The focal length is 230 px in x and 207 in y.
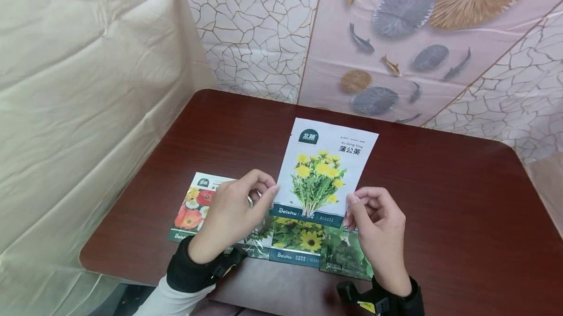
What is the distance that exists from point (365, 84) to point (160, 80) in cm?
50.1

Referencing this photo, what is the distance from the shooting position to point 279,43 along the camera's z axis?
0.55 m

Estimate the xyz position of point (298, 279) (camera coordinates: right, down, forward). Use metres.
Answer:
(0.032, 0.255, 0.427)

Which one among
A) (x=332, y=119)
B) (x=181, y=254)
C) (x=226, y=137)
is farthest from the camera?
(x=332, y=119)

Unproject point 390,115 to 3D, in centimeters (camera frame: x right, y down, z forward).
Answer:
(33.1, -14.3, 69.3)

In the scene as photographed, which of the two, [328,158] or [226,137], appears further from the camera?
[226,137]

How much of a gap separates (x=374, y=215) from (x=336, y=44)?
42.0 centimetres

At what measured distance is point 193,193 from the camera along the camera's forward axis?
0.51 m

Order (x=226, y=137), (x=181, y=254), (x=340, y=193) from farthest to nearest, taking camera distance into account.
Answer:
(x=226, y=137)
(x=340, y=193)
(x=181, y=254)

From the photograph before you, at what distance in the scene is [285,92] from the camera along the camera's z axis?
0.69 m

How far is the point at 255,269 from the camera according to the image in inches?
17.12

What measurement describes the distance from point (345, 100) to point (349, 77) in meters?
0.09

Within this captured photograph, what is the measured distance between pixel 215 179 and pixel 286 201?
252mm

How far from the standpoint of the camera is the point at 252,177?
30.5 centimetres

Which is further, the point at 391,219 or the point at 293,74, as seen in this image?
the point at 293,74

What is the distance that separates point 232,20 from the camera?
0.50 m

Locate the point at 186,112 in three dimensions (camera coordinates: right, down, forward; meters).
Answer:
(-0.281, -0.151, 0.665)

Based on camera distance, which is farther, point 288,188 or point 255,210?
point 288,188

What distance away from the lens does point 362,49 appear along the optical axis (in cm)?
51.3

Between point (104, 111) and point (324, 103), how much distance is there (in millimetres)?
542

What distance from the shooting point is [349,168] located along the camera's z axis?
0.33 metres

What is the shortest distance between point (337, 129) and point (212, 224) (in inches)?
8.38

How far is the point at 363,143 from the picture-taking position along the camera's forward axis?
1.026 ft
